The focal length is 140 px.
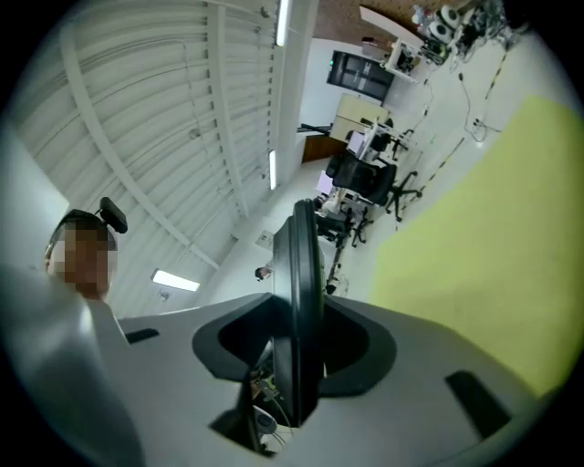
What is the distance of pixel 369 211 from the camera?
228.5cm

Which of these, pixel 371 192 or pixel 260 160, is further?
pixel 260 160

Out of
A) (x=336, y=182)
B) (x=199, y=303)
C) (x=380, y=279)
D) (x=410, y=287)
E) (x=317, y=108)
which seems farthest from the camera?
(x=317, y=108)

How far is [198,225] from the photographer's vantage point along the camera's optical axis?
201.7 centimetres

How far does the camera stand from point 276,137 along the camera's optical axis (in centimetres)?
264.8

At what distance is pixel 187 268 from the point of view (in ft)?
6.716

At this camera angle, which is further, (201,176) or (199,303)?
(199,303)

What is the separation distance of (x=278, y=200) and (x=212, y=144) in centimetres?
236.2

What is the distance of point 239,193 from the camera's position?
8.256ft

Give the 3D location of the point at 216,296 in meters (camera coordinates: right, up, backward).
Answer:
(-1.580, -1.369, -2.465)

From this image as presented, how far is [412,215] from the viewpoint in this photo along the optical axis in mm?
1076

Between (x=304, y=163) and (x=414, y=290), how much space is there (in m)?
5.184

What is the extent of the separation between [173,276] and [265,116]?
3.034 m

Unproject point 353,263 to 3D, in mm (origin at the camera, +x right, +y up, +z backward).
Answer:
(935, -514, -2032)

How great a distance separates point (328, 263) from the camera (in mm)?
2985

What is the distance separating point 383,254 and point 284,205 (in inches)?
135.21

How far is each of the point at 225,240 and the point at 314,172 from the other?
3.498m

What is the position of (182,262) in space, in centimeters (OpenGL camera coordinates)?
(-183.1, -52.9, -190.0)

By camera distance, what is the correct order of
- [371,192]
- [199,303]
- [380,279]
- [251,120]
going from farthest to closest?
[199,303], [251,120], [371,192], [380,279]

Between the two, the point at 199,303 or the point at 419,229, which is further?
the point at 199,303

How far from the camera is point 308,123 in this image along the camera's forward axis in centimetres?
463.3

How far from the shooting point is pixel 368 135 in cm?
130.2

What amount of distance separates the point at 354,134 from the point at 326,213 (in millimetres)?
1181
